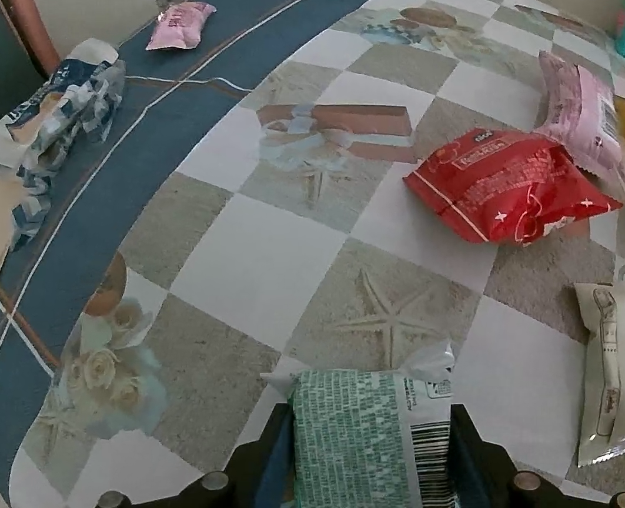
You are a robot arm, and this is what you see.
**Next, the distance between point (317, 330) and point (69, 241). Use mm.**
173 mm.

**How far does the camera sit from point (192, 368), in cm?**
14.5 cm.

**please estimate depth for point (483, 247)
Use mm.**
155 mm.

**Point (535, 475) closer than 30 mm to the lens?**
No.

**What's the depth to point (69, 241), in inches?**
7.7 in.

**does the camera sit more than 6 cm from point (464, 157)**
Yes.

